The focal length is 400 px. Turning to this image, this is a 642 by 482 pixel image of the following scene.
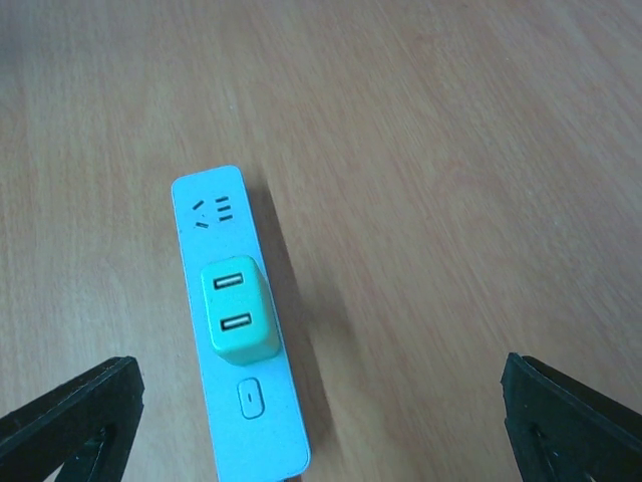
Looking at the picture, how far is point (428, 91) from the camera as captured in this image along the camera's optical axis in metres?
0.300

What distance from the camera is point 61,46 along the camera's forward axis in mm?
325

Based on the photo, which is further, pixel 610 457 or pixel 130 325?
pixel 130 325

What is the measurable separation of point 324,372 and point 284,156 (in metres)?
0.147

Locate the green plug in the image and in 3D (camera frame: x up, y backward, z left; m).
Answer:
[239, 311], at (-0.030, -0.163, 0.032)

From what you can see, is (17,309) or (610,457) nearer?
(610,457)

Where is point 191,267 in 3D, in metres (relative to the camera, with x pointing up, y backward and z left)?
(-0.016, -0.218, 0.070)

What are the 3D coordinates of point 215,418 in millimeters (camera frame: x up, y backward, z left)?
(-86, -187, 49)

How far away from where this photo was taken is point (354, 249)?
0.250 meters

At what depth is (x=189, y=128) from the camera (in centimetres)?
29.0

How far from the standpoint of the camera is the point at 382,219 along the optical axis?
25.8cm

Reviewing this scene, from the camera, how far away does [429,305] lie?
0.235m

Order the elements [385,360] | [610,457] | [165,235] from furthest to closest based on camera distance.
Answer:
[165,235] → [385,360] → [610,457]

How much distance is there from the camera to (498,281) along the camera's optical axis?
0.240m

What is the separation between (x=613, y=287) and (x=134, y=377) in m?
0.266

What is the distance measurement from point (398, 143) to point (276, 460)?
0.697 feet

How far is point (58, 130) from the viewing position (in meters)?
0.291

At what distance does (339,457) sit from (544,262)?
16.8 cm
